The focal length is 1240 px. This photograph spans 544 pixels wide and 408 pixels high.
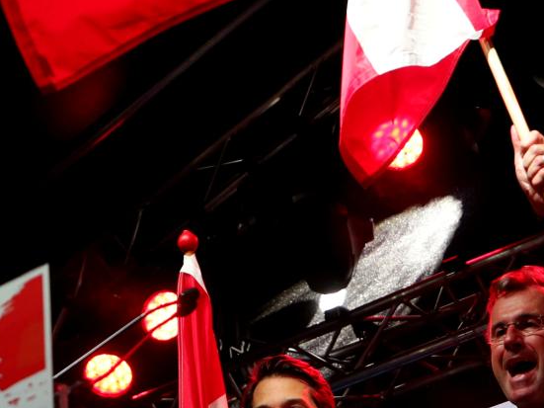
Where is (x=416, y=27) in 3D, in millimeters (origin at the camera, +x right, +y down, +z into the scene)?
(401, -492, 3430)

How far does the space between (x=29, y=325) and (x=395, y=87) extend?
1.83 metres

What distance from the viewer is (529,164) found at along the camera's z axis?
2812 mm

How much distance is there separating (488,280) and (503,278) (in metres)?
3.28

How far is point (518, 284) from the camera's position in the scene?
338cm

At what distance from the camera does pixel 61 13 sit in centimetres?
301

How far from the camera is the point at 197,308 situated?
172 inches

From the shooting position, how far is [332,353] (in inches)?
291

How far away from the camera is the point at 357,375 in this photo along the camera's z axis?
7.03m

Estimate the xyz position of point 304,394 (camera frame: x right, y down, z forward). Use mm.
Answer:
(104, 602, 3915)

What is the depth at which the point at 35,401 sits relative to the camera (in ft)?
5.76

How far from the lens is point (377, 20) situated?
11.5ft

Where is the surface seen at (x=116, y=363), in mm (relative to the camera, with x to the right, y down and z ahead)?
(-901, 931, 7350)

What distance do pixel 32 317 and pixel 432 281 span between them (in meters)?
5.14

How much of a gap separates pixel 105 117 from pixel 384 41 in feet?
15.7

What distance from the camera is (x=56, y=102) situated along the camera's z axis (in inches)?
313

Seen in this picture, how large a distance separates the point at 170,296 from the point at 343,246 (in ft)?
3.48
